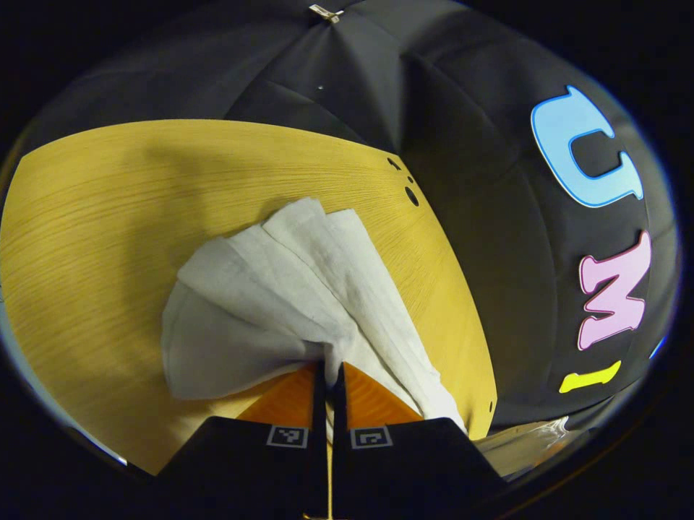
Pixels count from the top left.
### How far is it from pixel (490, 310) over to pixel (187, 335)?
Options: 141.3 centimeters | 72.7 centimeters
72.7 centimeters

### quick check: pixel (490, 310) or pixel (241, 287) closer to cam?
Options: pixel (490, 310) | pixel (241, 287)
pixel (241, 287)

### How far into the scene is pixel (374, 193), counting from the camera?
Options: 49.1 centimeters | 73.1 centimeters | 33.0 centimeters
33.0 centimeters

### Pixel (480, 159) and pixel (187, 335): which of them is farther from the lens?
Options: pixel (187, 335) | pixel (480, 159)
pixel (480, 159)

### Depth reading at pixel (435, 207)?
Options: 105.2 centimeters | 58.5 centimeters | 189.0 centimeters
58.5 centimeters

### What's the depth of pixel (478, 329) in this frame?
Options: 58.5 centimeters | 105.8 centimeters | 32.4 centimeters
58.5 centimeters

